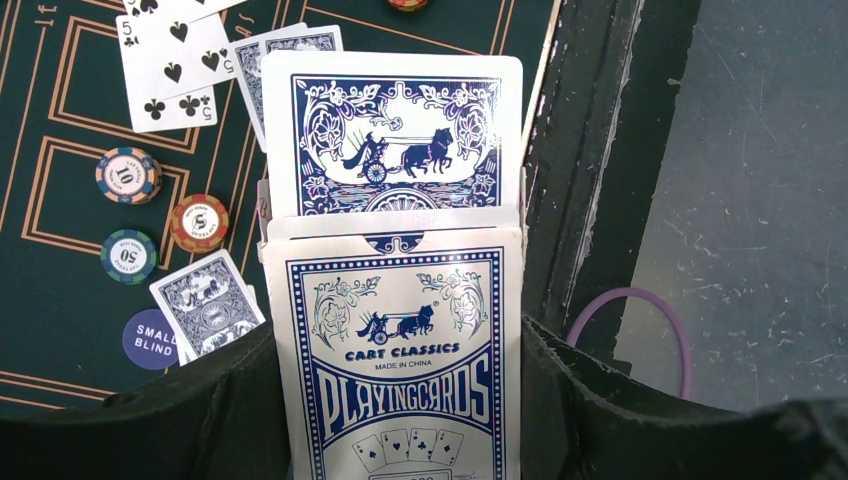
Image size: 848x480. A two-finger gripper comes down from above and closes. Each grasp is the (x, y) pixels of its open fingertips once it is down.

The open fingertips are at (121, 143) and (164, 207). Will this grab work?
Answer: Yes

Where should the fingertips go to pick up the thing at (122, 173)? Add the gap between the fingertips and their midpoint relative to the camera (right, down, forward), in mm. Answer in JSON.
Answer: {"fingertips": [[131, 217], [147, 138]], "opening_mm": 60, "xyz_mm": [-219, -50, 320]}

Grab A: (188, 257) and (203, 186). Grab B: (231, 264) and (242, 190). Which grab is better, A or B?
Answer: A

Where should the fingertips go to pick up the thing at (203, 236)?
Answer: [[203, 265], [205, 182]]

